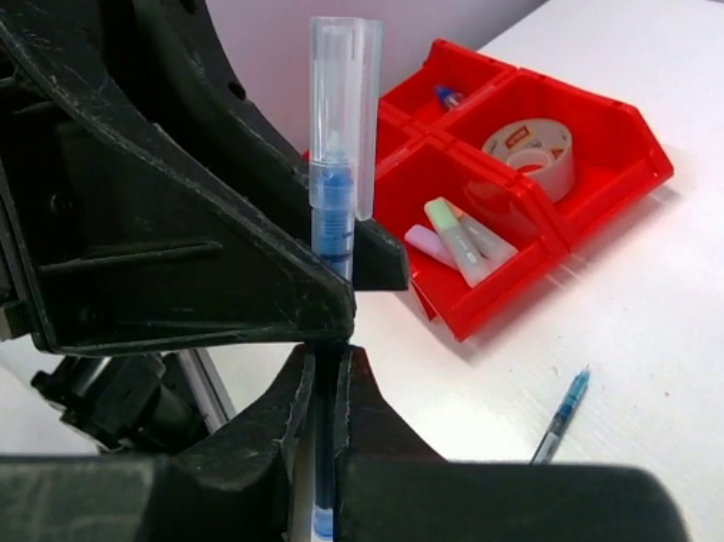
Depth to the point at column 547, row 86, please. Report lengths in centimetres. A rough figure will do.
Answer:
Somewhere near 54 cm.
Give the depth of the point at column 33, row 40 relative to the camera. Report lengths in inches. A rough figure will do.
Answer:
I'd say 5 in.
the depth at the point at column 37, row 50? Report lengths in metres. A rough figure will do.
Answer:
I'd say 0.13 m.
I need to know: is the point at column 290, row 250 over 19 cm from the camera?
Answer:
no
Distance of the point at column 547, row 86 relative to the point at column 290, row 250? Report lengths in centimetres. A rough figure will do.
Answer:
I'd say 49 cm.
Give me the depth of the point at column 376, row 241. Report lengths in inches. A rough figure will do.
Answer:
Looks like 6 in.
